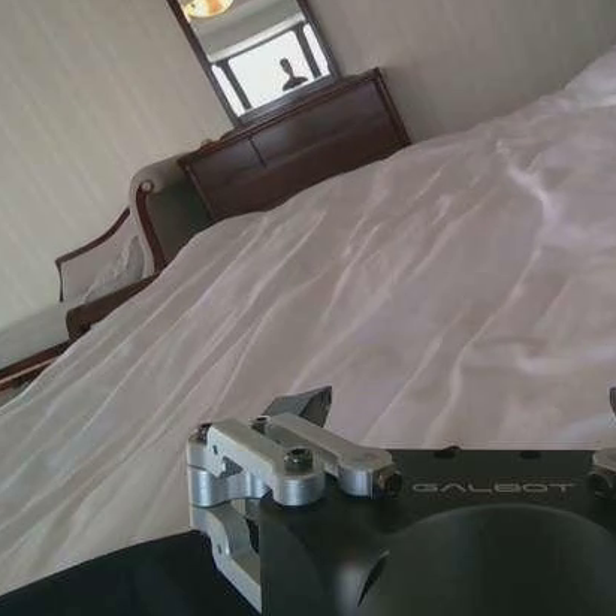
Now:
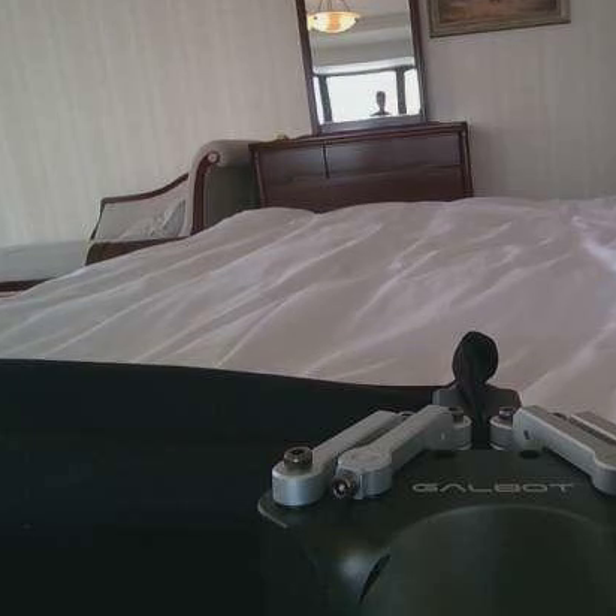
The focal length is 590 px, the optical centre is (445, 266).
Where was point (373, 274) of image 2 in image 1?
[329, 267]
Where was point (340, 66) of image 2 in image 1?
[235, 45]
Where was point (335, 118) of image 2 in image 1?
[252, 102]
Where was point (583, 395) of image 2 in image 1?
[518, 331]
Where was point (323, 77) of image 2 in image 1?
[223, 61]
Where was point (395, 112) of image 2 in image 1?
[307, 75]
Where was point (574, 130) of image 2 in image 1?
[484, 39]
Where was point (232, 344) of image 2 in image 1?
[227, 379]
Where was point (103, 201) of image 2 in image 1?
[58, 261]
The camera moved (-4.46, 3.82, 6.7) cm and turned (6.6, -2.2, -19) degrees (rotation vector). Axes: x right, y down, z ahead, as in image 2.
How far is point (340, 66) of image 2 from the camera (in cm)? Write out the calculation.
Match in image 1: (235, 45)
Lens distortion: small
Without the rotation = (235, 45) rotated by (-6.6, 2.2, 19) degrees = (336, 71)
Disparity in y = 71 - 66 = 5 px, too small to triangulate
Depth by eye ≈ 342.5 cm
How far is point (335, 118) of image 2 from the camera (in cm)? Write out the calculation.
Match in image 1: (252, 102)
Lens distortion: small
Without the rotation = (252, 102) rotated by (-6.6, 2.2, 19) degrees = (332, 126)
Disparity in y = 126 - 118 = 8 px, too small to triangulate
Depth by eye ≈ 348.2 cm
